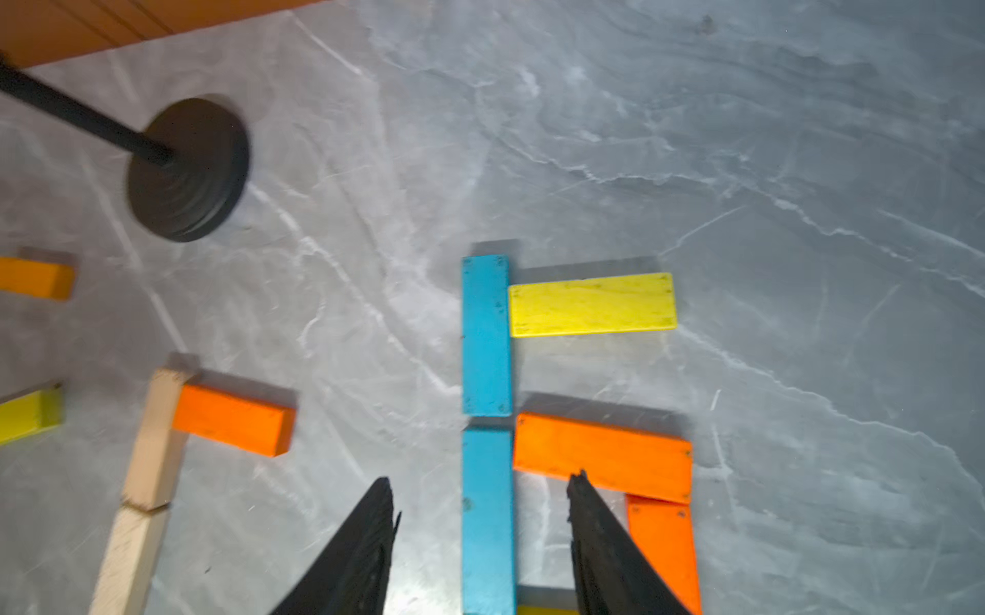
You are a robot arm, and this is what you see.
[request] Planning a pinch grasp: is the yellow block located at 624,304 narrower than the 0.01 m finger gap? Reply YES or NO.
[reply] NO
[request] What length does the yellow block located at 624,304 have, in m? No need to be exact.
[reply] My estimate is 0.09 m.
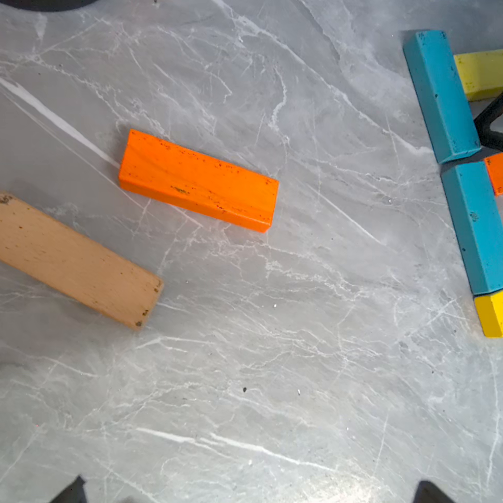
[request] Planning a pinch grasp: is the orange block located at 165,172 narrower than the 0.02 m finger gap? Reply YES or NO.
[reply] NO
[request] What length does the orange block located at 165,172 have, in m? No need to be exact.
[reply] My estimate is 0.09 m.
